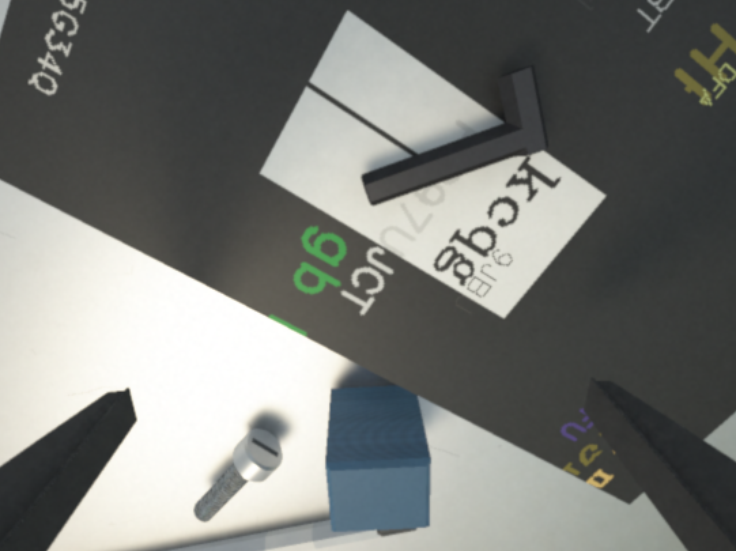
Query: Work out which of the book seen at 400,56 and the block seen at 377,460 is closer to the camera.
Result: The book is closest.
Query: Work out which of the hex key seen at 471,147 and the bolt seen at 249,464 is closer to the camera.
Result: The hex key is closest.
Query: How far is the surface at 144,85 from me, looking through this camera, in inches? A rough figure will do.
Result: That's 3in.
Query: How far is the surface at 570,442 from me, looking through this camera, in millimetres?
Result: The camera is 122mm from the surface at 570,442.
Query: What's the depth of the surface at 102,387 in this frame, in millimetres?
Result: Around 139mm.
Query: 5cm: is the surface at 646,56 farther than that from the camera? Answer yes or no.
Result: Yes.
